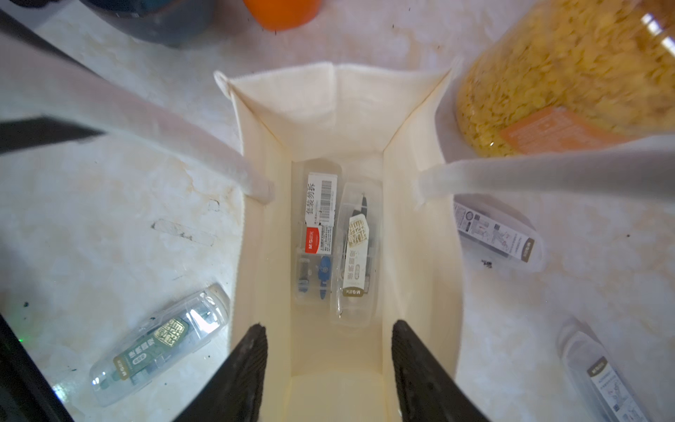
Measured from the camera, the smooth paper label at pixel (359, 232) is 10 in away.
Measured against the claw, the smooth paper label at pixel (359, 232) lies right.
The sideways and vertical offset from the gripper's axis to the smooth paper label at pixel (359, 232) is 1 in to the right and 2 in down.
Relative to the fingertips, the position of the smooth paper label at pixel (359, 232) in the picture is higher.
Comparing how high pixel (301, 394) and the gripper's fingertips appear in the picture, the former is lower.
